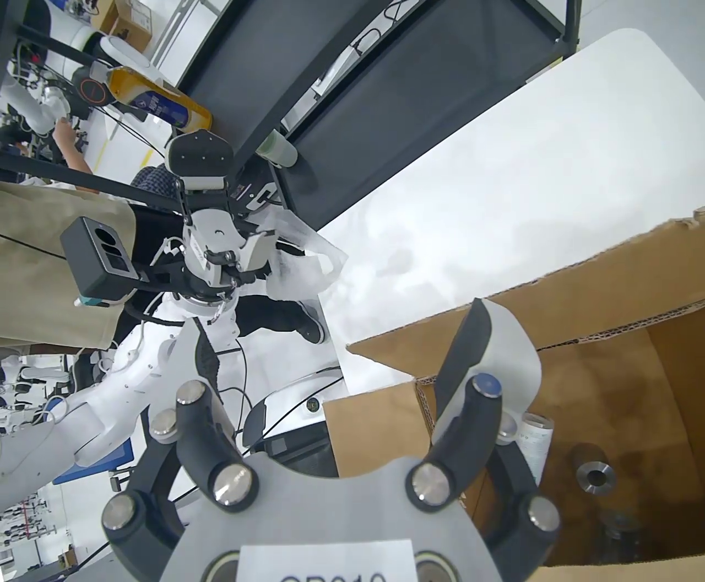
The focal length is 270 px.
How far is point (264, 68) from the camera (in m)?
0.465
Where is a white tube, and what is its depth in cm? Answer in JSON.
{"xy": [536, 438], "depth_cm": 30.4}
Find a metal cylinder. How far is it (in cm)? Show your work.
Position in the image: (592, 474)
Opposite edges: (576, 477), (608, 461)
Span in the image = √((608 - 576)² + (477 - 461)²) = 36 px
Actual span ≈ 3.9 cm
Depth = focal length · actual span / span in the image = 270 · 3.9 / 36 = 29.2 cm
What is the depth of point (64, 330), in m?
0.554
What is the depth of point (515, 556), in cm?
6.3
